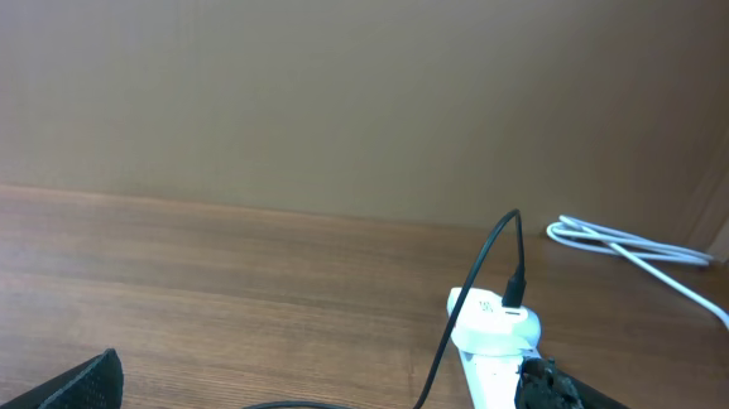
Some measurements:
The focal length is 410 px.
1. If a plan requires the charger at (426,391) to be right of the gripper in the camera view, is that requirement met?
Yes
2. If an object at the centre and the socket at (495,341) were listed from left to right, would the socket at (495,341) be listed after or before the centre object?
After
